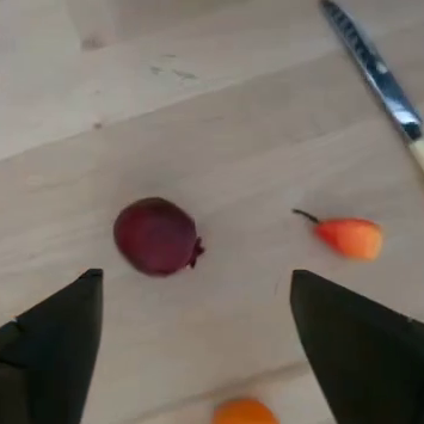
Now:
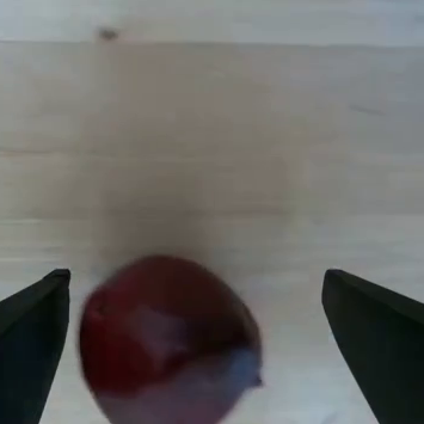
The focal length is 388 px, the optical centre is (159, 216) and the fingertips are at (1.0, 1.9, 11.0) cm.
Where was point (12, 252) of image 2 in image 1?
[87, 229]
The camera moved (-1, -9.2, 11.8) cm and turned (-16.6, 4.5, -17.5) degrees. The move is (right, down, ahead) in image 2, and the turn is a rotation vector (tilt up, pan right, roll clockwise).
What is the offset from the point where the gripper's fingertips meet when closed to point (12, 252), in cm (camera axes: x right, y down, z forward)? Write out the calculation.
Match in image 1: (87, 229)
Lens distortion: small
With the camera's turn undone = (87, 229) rotated by (16.6, -4.5, 17.5) degrees = (69, 86)
Disparity in y = 86 - 252 = -166 px
Pixels from centre = 86 - 216 = -130 px
Depth = (focal length * move down - pixels from centre * move ahead) / disparity = (388 * (-9.2) - (-130) * 11.8) / (-166) = (-3569.6 - (-1534)) / (-166) = -2035.6 / (-166) = 12.3 cm
Right of the camera = (x - centre x) * depth / focal length = (12 - 159) * 12.3 / 388 = -4.7 cm
Down from the camera = (y - centre y) * depth / focal length = (252 - 216) * 12.3 / 388 = 1.1 cm
From the fingertips = (right, down, depth) - fingertips = (-4.7, 1.1, 12.3) - (1.0, 1.9, 11.0) = (-5.7, -0.8, 1.3) cm
Is that point where the fingertips would close? no
